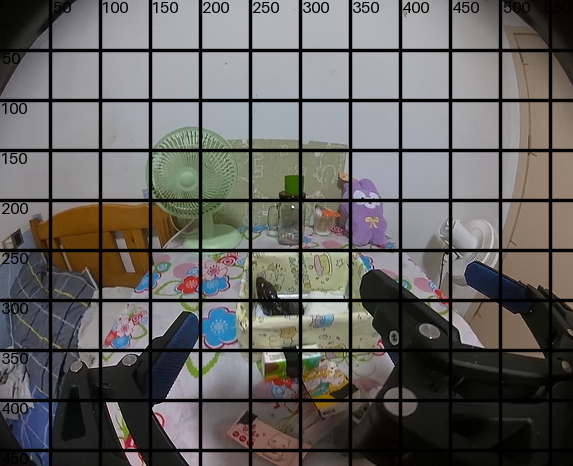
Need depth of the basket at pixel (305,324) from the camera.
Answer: It's 247 mm away.
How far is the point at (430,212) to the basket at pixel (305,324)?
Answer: Straight line: 818 mm.
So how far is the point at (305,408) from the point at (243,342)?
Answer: Approximately 120 mm.
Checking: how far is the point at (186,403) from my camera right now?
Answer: Looks like 216 mm.
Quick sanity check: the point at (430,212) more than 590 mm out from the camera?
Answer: Yep.
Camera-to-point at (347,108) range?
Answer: Its depth is about 574 mm.
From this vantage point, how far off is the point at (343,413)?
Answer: Somewhere near 192 mm.
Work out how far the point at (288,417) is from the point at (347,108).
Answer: It's about 766 mm.
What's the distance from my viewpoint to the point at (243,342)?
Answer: It's about 257 mm away.
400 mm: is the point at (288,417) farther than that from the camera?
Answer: Nope.
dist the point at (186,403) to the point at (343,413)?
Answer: My estimate is 200 mm.
